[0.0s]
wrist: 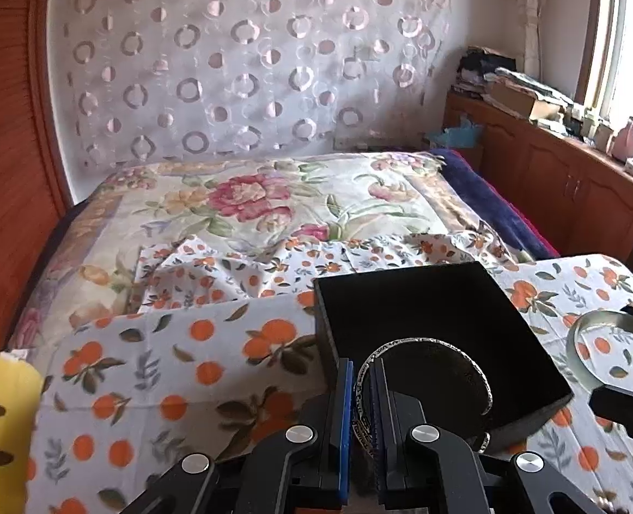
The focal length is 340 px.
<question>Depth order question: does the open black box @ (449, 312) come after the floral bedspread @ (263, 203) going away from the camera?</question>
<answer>No.</answer>
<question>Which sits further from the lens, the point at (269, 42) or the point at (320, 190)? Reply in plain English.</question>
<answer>The point at (269, 42) is farther.</answer>
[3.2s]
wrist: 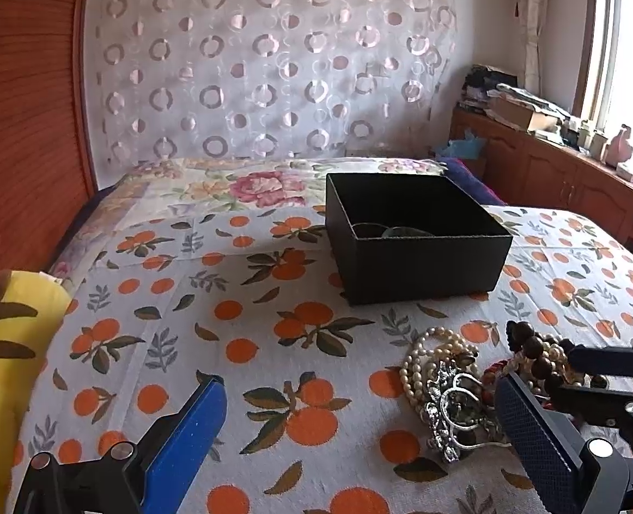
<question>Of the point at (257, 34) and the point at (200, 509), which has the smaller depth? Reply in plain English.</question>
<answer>The point at (200, 509) is the nearer one.</answer>
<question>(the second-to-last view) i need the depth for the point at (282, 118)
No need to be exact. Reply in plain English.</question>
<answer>Roughly 1861 mm from the viewpoint.</answer>
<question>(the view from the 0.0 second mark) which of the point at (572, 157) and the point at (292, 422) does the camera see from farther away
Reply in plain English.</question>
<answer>The point at (572, 157) lies farther out.</answer>
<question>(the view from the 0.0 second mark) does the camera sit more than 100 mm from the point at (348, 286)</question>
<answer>Yes.</answer>
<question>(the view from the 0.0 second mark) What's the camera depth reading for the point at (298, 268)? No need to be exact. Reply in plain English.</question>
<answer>741 mm, roughly.</answer>
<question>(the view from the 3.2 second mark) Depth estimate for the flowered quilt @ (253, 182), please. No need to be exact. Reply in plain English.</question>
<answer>Estimated at 1184 mm.</answer>
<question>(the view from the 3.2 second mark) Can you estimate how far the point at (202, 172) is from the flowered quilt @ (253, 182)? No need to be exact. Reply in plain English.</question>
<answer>About 238 mm, straight-line.</answer>
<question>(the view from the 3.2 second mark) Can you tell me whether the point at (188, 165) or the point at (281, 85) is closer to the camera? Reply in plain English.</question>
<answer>That would be the point at (188, 165).</answer>
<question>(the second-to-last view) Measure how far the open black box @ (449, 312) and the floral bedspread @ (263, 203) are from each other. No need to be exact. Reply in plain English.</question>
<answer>My estimate is 817 mm.</answer>
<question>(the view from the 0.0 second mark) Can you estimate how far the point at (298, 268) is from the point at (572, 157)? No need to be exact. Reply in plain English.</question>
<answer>Approximately 1285 mm.</answer>
